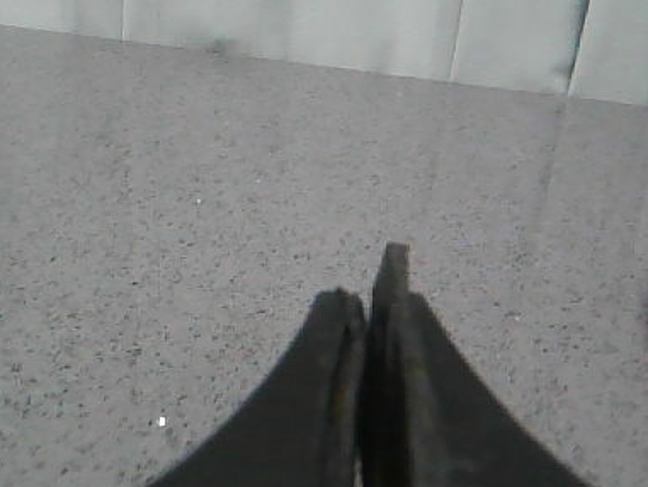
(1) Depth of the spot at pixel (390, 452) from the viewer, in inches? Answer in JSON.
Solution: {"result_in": 3.9}
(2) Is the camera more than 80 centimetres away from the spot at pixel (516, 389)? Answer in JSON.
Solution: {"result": false}
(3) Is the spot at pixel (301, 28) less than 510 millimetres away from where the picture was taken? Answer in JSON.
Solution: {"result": false}
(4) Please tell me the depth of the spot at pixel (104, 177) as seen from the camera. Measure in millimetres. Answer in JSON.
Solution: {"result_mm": 544}
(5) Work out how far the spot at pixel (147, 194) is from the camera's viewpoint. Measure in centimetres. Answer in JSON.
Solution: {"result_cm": 52.7}
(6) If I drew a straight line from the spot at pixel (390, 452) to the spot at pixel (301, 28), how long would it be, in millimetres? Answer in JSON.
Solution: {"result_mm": 731}
